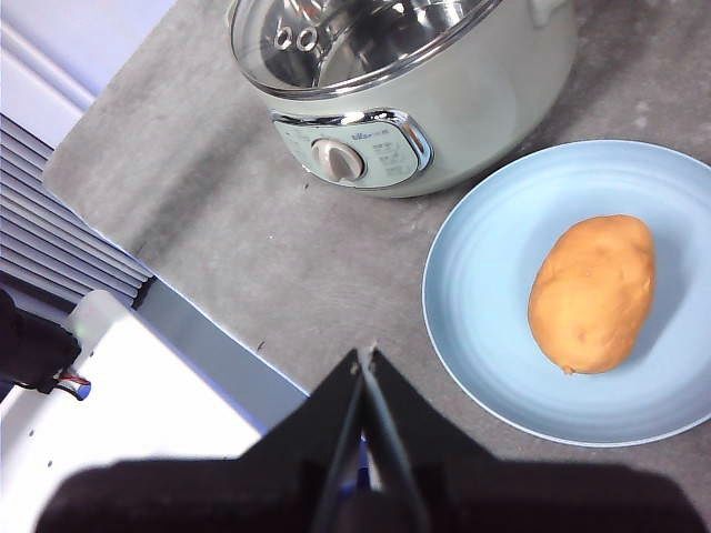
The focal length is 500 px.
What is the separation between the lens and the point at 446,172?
1.183 ft

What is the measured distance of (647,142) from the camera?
0.349 metres

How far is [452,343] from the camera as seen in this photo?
0.333 meters

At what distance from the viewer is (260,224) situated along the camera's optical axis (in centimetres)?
48.0

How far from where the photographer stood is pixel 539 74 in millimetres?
333

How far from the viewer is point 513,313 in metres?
0.333

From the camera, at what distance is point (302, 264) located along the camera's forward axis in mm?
436

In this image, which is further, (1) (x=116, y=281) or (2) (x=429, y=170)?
(1) (x=116, y=281)

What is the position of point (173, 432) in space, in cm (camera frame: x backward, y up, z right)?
(-41.6, -13.9, -15.8)

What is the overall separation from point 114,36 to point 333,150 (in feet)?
3.961

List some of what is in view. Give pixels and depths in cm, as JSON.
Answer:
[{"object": "potato", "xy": [591, 291], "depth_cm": 26.5}, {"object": "steamer", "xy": [489, 100], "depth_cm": 32.2}, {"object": "light-blue plate", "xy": [478, 279], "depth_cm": 35.4}]

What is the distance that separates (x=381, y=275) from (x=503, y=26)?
19.2 centimetres

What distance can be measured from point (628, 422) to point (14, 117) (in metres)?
1.402

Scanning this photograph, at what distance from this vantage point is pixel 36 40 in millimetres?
1146

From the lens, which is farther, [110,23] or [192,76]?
[110,23]

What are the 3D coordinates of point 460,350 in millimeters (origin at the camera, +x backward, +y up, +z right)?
(-331, -56, 63)

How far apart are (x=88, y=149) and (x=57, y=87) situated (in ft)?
2.332

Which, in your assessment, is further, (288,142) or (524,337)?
(288,142)
